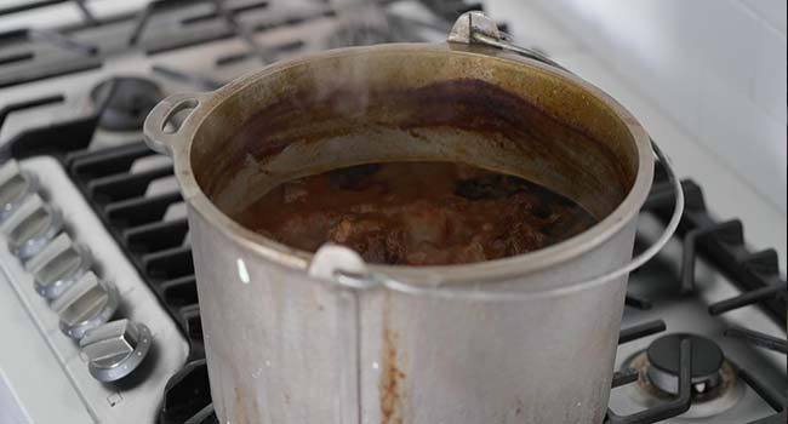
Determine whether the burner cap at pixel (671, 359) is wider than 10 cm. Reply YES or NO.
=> NO
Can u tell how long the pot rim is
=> I'd guess 31 cm.
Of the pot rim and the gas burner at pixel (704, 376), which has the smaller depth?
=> the pot rim
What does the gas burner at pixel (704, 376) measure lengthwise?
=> 9 cm or so.
